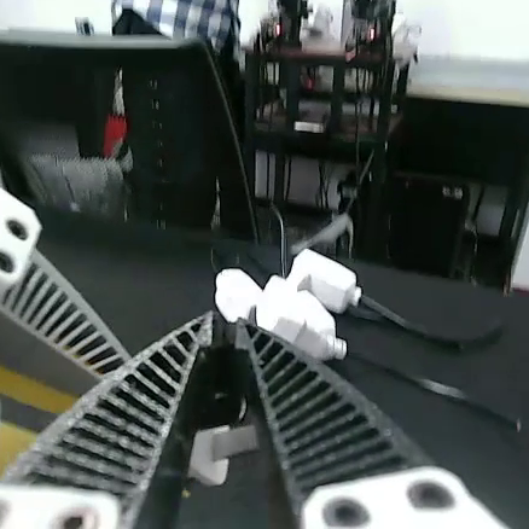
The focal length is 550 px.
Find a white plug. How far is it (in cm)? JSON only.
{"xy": [314, 274], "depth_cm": 41.0}
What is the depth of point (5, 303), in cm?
11.7
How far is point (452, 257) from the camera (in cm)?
153.7
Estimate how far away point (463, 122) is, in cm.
141.0
